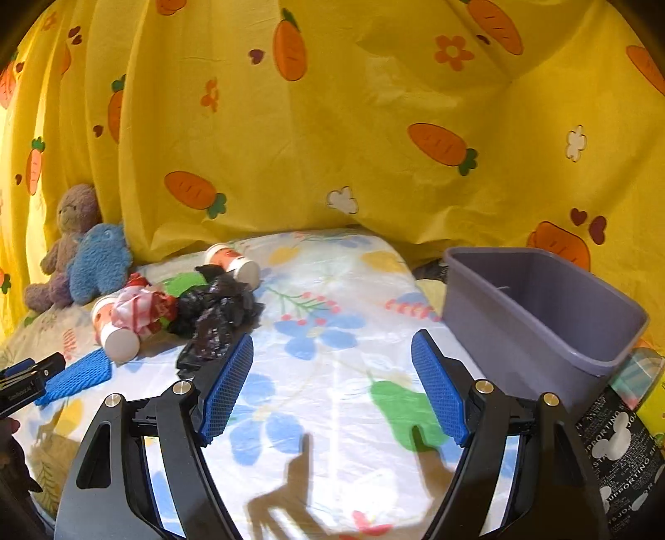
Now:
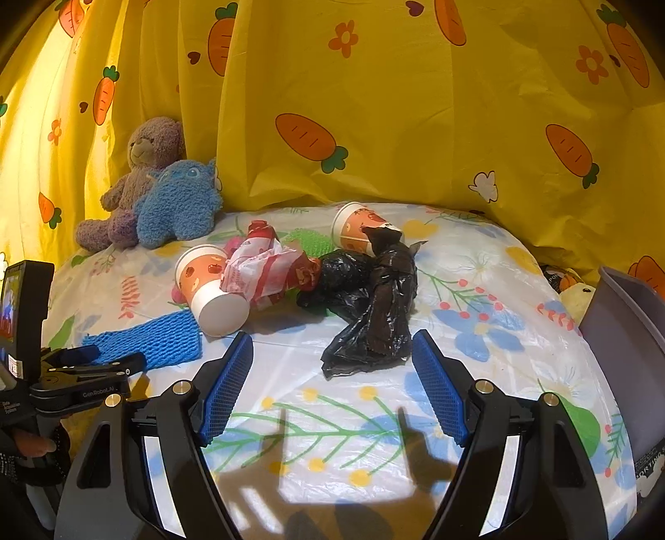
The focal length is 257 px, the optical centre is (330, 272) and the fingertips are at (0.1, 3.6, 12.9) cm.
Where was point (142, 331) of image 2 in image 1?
[75, 366]
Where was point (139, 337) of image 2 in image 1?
[73, 370]
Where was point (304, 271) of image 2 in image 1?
[160, 305]
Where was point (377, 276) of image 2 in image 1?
[206, 301]
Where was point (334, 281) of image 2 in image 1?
[188, 310]
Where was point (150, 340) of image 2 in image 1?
[79, 371]
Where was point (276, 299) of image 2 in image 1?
[154, 330]
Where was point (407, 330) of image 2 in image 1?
[235, 339]
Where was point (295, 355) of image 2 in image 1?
[166, 368]
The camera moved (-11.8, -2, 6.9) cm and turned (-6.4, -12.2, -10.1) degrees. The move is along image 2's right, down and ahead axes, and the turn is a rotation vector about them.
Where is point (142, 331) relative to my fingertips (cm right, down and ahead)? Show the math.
Same point in image 1: (75, 366)
Lens distortion: too large to triangulate
Depth by eye ≈ 22.2 cm
Right of the camera ≈ -20.8 cm
Down from the camera ≈ 6.6 cm
Offset = (right, down, depth) − fingertips = (-20.8, 6.6, 22.2) − (0.1, 3.6, 12.9) = (-20.9, 3.0, 9.3) cm
Is that point where the fingertips would close? no
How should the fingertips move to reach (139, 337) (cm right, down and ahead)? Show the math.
Same point in image 1: (73, 370)
Lens distortion: too large to triangulate
Depth by eye ≈ 21.4 cm
Right of the camera ≈ -20.6 cm
Down from the camera ≈ 7.0 cm
Offset = (right, down, depth) − fingertips = (-20.6, 7.0, 21.4) − (0.1, 3.6, 12.9) = (-20.7, 3.4, 8.5) cm
Is that point where the fingertips would close? no
